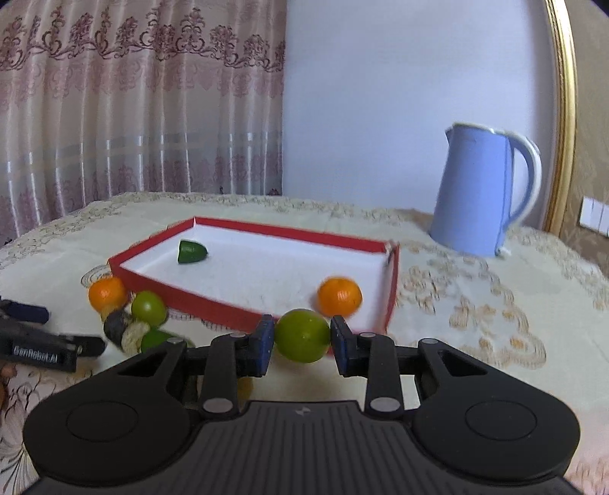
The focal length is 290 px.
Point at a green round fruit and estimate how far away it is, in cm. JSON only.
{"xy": [301, 332], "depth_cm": 13.4}
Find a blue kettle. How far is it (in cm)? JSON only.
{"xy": [472, 219], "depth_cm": 42.3}
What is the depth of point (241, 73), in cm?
110.8
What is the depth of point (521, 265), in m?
0.400
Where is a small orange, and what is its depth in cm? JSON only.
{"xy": [339, 294], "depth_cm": 25.6}
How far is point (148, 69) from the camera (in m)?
0.756
